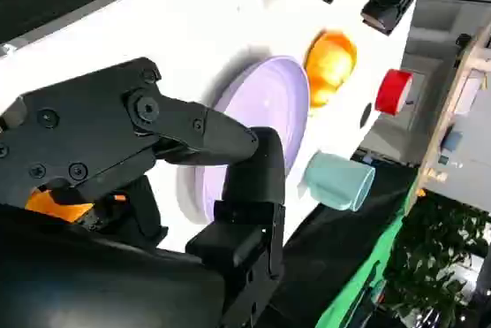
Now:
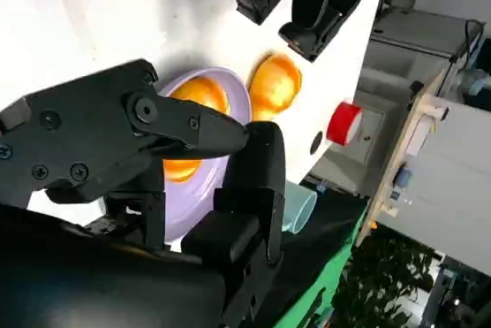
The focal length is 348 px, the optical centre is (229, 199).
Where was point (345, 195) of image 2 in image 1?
[394, 165]
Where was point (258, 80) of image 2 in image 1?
[313, 61]
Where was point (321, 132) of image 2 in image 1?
[370, 103]
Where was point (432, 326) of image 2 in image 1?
[488, 292]
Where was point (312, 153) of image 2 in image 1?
[361, 127]
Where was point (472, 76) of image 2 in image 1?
out of view
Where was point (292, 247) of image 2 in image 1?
[345, 221]
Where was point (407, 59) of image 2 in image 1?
[452, 11]
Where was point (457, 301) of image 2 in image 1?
out of view
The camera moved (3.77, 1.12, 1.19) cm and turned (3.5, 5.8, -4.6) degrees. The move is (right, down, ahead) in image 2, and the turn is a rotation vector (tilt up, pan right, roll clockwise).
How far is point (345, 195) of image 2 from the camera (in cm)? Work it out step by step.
Same point in image 1: (394, 165)
Lens distortion: small
Without the rotation = (394, 165) rotated by (-3.5, -5.8, 4.6) degrees = (354, 199)
Parallax in x = 354 − 345 = 9 px, too small to triangulate
Estimated depth ≈ 124.1 cm
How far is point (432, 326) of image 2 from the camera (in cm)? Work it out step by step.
Same point in image 1: (488, 292)
Lens distortion: small
Without the rotation = (488, 292) rotated by (-3.5, -5.8, 4.6) degrees = (433, 327)
Parallax in x = 433 − 432 = 1 px, too small to triangulate
Estimated depth ≈ 476.7 cm
